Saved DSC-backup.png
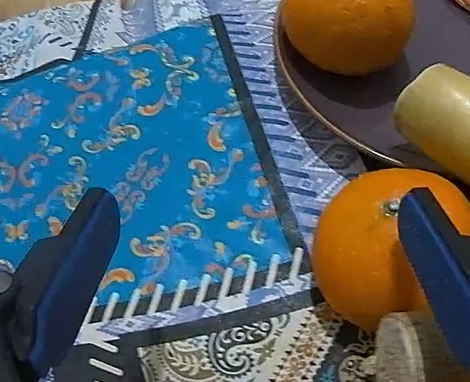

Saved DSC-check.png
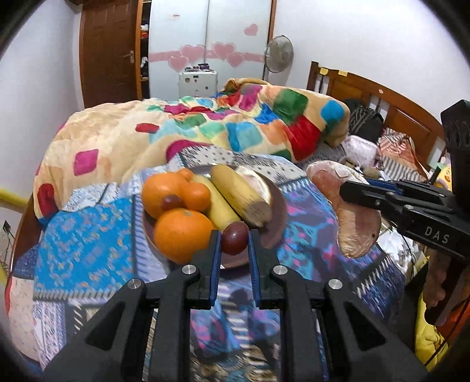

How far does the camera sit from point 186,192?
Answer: Around 19.9 centimeters
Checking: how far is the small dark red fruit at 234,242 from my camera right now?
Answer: Around 11.4 centimeters
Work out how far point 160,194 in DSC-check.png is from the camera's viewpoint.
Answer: Around 19.7 centimeters
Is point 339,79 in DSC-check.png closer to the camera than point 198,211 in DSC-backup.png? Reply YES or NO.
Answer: NO
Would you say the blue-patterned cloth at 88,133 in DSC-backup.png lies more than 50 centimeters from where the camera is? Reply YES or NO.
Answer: NO
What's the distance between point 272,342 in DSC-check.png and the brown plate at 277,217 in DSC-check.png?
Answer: Around 15.1 centimeters
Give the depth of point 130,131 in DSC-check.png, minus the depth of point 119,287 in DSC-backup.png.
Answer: 28.9 centimeters
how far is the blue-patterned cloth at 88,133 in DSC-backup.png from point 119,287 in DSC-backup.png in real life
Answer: Around 9.0 centimeters
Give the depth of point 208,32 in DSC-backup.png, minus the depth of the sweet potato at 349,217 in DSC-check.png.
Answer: 12.1 centimeters
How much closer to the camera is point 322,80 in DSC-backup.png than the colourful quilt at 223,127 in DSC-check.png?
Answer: 34.1 centimeters
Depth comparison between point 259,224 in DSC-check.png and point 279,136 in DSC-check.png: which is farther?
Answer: Point 279,136 in DSC-check.png
